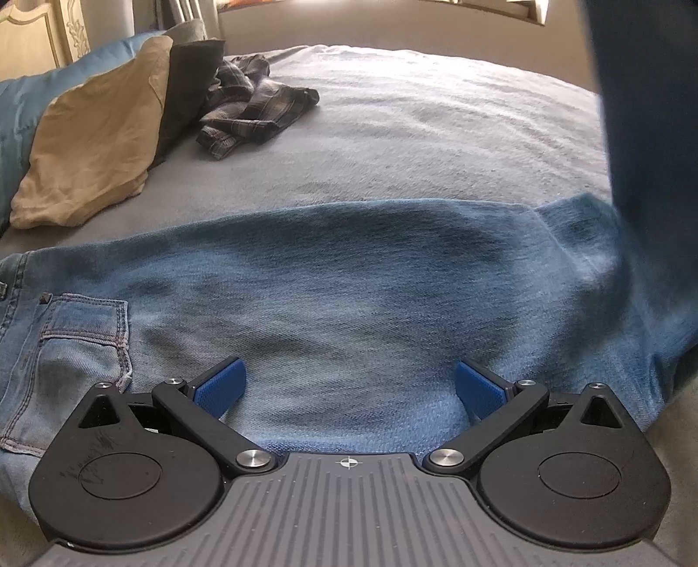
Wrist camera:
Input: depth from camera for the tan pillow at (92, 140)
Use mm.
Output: 275 mm
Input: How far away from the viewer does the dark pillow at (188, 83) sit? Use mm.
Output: 302 mm
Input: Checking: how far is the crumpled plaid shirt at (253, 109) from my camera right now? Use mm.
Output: 322 mm
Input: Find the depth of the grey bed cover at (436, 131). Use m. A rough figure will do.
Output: 0.30 m
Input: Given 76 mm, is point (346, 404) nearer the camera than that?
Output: no
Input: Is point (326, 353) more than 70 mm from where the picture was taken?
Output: yes
